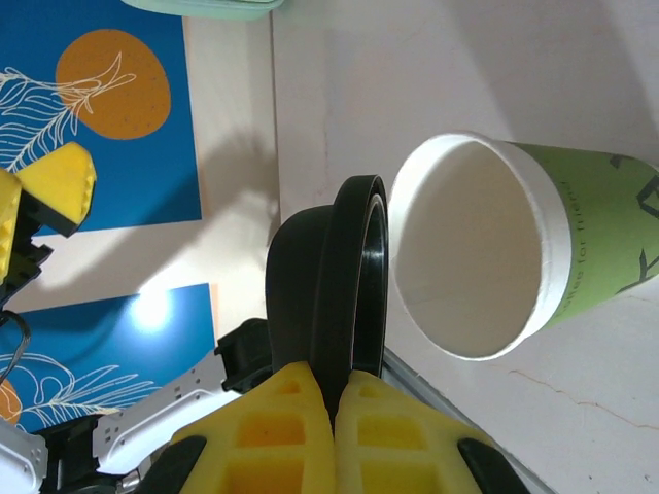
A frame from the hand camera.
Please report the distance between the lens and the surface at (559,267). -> 12.3 centimeters
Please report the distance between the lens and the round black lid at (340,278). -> 9.1 centimeters
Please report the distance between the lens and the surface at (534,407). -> 26.2 centimeters
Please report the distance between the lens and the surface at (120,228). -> 67.8 centimeters
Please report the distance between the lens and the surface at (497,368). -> 28.8 centimeters
